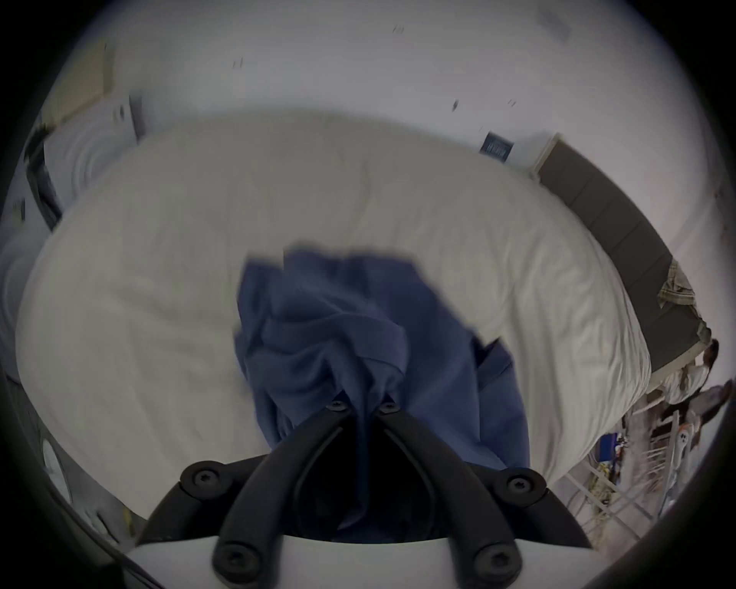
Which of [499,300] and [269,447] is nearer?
[269,447]

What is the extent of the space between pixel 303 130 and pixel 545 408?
31.69 inches

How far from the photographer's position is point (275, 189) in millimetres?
305

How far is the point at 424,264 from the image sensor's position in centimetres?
28.1

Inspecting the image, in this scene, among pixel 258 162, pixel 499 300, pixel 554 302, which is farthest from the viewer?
pixel 258 162

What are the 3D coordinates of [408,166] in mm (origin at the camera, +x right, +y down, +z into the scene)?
(94, -301, 446)

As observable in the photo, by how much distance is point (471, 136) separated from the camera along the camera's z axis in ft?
2.660

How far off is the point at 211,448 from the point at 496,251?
465 millimetres

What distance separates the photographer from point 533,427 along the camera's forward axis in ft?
0.616

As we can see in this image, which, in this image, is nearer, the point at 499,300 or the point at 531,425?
the point at 531,425

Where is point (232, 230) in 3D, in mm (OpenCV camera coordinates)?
(-181, -87, 246)

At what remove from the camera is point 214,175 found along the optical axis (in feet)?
1.004

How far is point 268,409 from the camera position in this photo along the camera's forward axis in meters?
0.135

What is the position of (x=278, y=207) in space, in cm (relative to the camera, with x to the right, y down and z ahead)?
(-13.0, -12.7, 28.2)

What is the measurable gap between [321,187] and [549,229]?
2.011 ft

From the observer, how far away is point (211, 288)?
199 mm

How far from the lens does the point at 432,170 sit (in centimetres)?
46.5

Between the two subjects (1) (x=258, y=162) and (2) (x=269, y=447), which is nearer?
(2) (x=269, y=447)

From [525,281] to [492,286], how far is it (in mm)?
93

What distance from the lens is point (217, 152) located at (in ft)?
1.186

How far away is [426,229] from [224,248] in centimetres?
28.7

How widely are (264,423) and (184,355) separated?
4.27 inches

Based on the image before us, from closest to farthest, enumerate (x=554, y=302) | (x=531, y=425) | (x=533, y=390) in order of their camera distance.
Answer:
(x=531, y=425) < (x=533, y=390) < (x=554, y=302)
